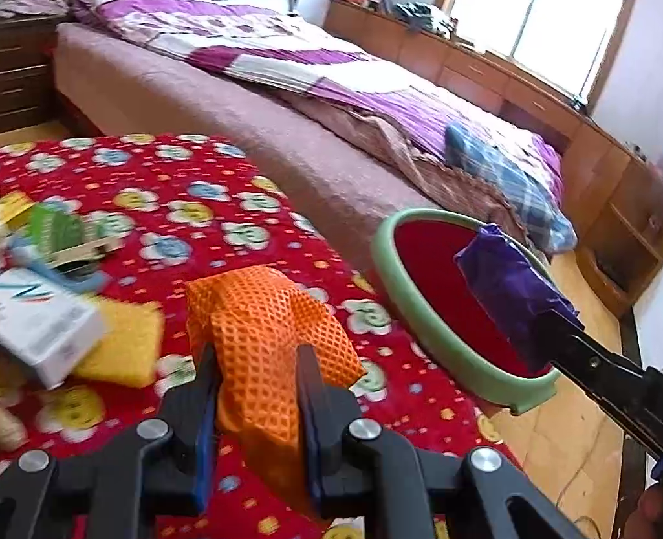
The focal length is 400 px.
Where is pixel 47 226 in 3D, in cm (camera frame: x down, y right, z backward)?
(-3.0, -20.2, -23.1)

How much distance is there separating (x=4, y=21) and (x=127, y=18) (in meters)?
0.54

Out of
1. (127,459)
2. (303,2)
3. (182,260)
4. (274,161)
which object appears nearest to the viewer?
(127,459)

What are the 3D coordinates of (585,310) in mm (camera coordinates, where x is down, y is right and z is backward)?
(227, 1351, -1782)

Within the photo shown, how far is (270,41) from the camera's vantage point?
1.57 m

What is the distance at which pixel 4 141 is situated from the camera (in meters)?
1.16

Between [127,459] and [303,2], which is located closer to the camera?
[127,459]

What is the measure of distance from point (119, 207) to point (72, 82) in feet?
4.39

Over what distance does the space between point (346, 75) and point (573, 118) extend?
6.509 ft

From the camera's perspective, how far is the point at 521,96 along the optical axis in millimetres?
2502

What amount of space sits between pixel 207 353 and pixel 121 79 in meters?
1.24

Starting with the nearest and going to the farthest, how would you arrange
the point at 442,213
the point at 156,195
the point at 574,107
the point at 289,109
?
the point at 156,195, the point at 442,213, the point at 289,109, the point at 574,107

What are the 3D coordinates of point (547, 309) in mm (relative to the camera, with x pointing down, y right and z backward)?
(20, 105, -171)

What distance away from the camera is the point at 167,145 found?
41.7 cm

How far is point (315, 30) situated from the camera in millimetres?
2314

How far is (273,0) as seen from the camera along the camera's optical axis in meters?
2.36

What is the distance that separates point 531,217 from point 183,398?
2.453 feet

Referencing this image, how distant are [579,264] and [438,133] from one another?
174.7cm

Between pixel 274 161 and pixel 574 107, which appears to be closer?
pixel 274 161

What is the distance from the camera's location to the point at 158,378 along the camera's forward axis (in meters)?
0.21

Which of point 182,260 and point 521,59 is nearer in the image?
point 182,260

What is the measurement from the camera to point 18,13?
97.8 cm

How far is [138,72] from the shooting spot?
3.187ft
